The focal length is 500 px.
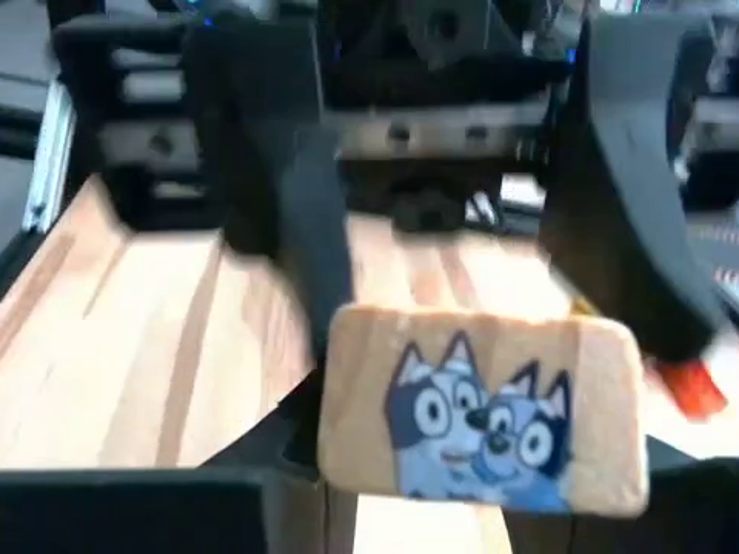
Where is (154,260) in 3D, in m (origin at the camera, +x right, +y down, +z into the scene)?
(-0.184, -0.014, 0.429)

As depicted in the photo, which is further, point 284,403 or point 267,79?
point 267,79

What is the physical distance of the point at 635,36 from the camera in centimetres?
11.0

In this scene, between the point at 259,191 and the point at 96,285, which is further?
the point at 96,285

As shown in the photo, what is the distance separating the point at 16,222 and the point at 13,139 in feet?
0.421

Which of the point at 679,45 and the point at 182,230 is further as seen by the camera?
the point at 182,230

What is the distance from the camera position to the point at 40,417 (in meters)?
0.297

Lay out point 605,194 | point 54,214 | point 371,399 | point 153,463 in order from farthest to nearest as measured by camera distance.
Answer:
point 54,214, point 153,463, point 605,194, point 371,399

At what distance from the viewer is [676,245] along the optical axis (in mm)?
83

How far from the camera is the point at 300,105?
11.3 centimetres

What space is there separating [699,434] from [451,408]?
470 millimetres

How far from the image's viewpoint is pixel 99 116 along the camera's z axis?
13.1cm

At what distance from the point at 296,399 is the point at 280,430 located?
0.010m

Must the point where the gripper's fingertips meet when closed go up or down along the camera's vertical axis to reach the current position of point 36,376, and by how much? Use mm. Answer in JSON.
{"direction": "down", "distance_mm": 45}

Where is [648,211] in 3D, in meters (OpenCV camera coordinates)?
(0.050, -0.012, 0.089)

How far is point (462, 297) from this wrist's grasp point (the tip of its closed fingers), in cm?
39.5

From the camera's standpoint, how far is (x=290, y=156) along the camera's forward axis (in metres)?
0.111

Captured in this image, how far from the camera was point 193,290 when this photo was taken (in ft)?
1.356

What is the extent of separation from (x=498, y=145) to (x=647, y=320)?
7.2 centimetres

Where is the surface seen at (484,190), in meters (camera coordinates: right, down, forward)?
(0.035, -0.027, 0.153)

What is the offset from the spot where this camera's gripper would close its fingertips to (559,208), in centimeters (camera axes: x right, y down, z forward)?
(3.8, -3.6, 2.1)

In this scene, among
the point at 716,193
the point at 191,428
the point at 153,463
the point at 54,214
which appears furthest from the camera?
the point at 54,214

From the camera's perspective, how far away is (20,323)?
1.137 ft

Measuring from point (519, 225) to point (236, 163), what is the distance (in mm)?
554

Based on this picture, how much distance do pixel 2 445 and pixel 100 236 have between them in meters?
0.208

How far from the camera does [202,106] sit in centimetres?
11.8

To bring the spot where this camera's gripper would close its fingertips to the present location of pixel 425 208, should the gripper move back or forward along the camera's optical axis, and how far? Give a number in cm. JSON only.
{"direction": "forward", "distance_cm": 4.8}
